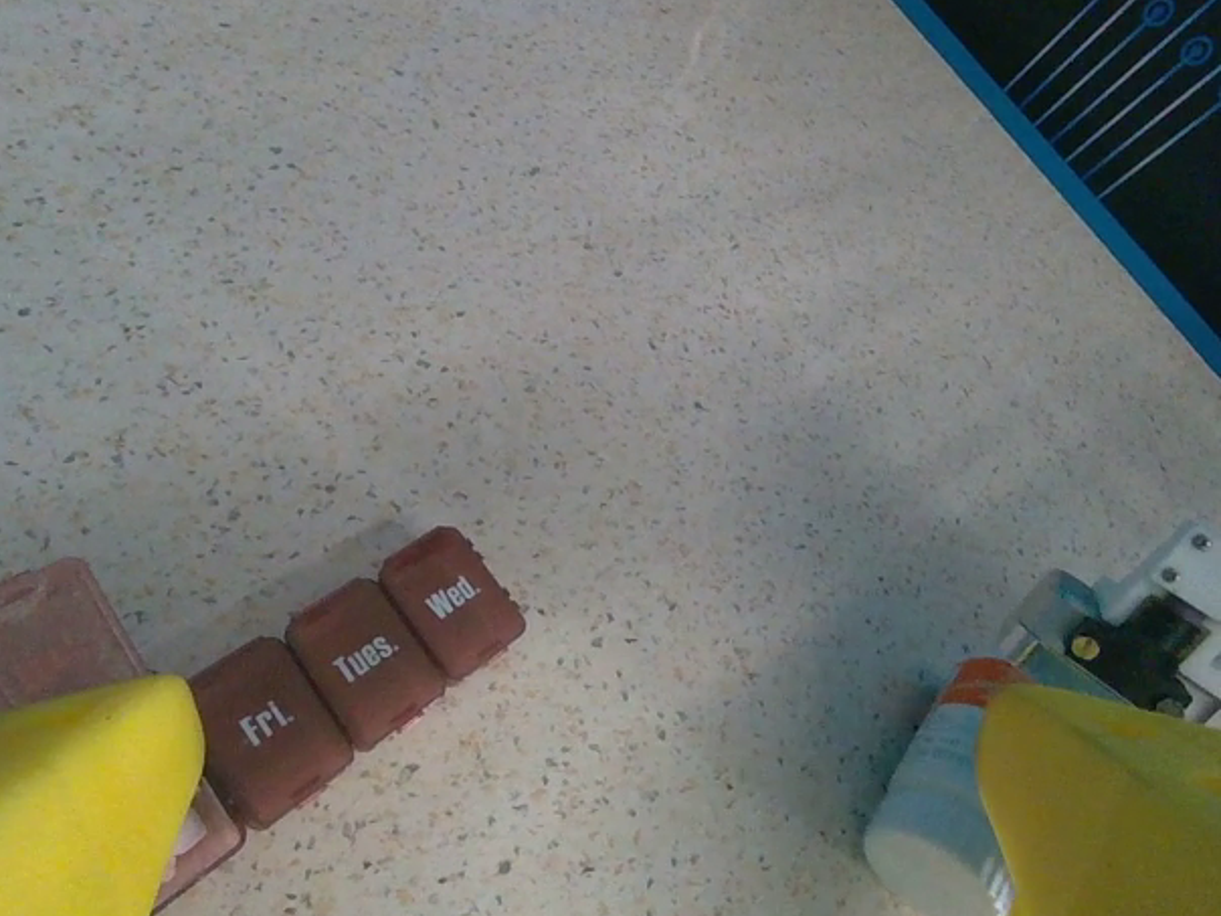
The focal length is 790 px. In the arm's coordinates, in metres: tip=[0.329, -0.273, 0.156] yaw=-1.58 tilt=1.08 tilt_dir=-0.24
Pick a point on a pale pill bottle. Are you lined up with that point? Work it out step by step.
Pale pill bottle: pixel (926, 823)
Going straight down, the gripper lands at: (373, 833)
Gap right in the picture ≈ 0.156 m
Gap up in the picture ≈ 0.006 m
Picture right, in the arm's axes = (cos(yaw), sin(yaw)) = (cos(-1.58), sin(-1.58)) = (-0.009, -1.000)
Picture up, in the arm's axes = (-sin(yaw), cos(yaw)) = (1.000, -0.009)
Move = gap right * picture right + gap up * picture up = 0.156 * (-0.009, -1.000) + 0.006 * (1.000, -0.009) = (0.005, -0.156) m
Goal = tip + move = (0.329, -0.273) + (0.005, -0.156) = (0.334, -0.429) m
Length of the move = sqrt(0.005^2 + (-0.156)^2) = 0.156 m
Lined up (within 0.02 m)? 0.156 >= 0.02, so no
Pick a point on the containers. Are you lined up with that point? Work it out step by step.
Containers: pixel (360, 660)
Going straight down, the gripper lands at: (373, 833)
Gap right in the picture ≈ -0.012 m
Gap up in the picture ≈ 0.038 m
Picture right, in the arm's axes = (cos(yaw), sin(yaw)) = (cos(-1.58), sin(-1.58)) = (-0.009, -1.000)
Picture up, in the arm's axes = (-sin(yaw), cos(yaw)) = (1.000, -0.009)
Move = gap right * picture right + gap up * picture up = -0.012 * (-0.009, -1.000) + 0.038 * (1.000, -0.009) = (0.038, 0.012) m
Goal = tip + move = (0.329, -0.273) + (0.038, 0.012) = (0.367, -0.261) m
Length of the move = sqrt(0.038^2 + 0.012^2) = 0.040 m
Lined up (within 0.02 m)? 0.040 >= 0.02, so no
